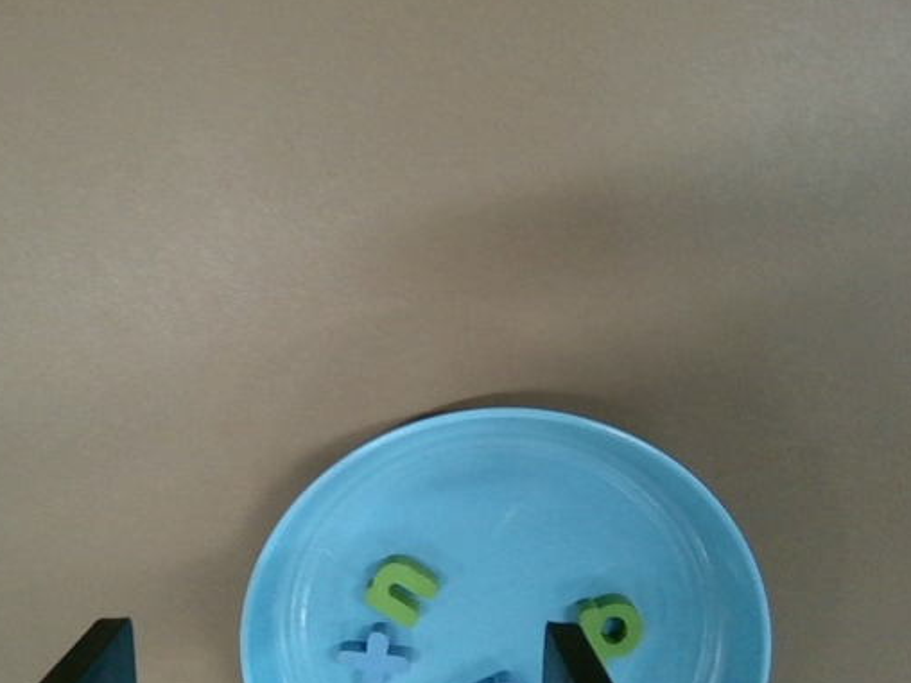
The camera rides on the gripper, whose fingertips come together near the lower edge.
To touch the sky blue plate at (538, 511), the robot must shift its gripper 72 mm right, 8 mm up and 110 mm forward.
